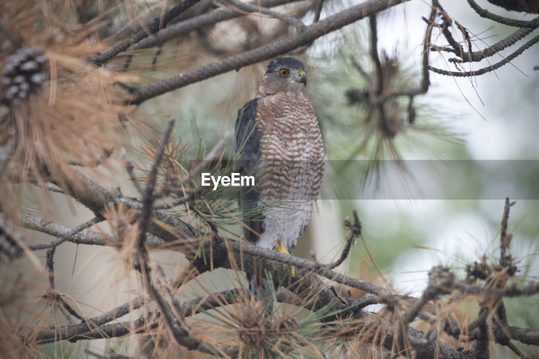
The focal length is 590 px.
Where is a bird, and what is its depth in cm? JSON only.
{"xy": [279, 159], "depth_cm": 88.7}
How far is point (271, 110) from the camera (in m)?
0.932
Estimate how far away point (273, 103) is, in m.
0.942
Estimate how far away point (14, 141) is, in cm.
60.3
